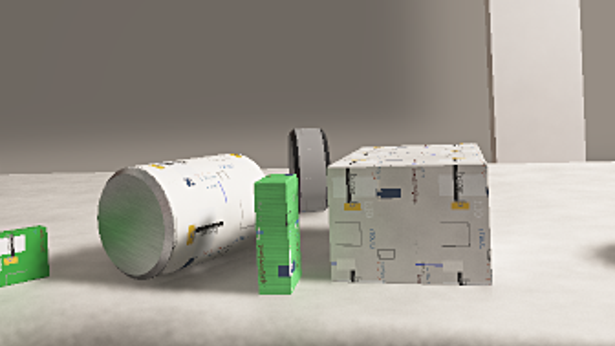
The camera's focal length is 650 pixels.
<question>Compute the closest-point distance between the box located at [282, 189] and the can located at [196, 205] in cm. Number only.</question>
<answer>3.8</answer>
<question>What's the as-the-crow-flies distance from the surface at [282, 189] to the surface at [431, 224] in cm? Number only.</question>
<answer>9.0</answer>
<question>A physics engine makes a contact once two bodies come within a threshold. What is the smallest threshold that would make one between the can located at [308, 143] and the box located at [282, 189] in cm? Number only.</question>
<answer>20.6</answer>
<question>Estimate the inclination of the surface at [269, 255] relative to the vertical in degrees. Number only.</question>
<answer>0</answer>
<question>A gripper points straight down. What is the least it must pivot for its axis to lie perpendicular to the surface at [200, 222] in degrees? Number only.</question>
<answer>88</answer>
